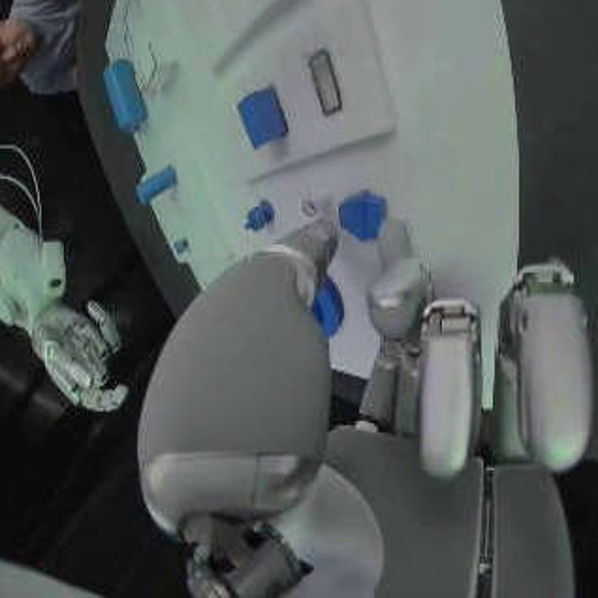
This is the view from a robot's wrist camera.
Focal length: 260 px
Operator: Measure how far the point at x=190, y=89 and the point at x=380, y=125 are from each other. Use cm.
Robot: roughly 16.2 cm
Operator: For the point at x=190, y=89 and the point at x=311, y=94, which is farther from the camera?
Robot: the point at x=190, y=89
Operator: In this picture, how far from the camera is the point at x=489, y=106? Use cm.
Robot: roughly 7.1 cm
Operator: What's the depth of the point at x=461, y=239 in this frame? Use cm.
Robot: roughly 11.0 cm
Operator: Between the point at x=141, y=119 and the point at x=418, y=106, which is further from where the shot was taken?
Robot: the point at x=141, y=119
Operator: Distance of the point at x=380, y=125 from the lens? Use cm.
Robot: roughly 9.9 cm
Operator: Now find how far the point at x=311, y=94 is from the point at x=418, y=106. Use cm.
Robot: roughly 5.2 cm
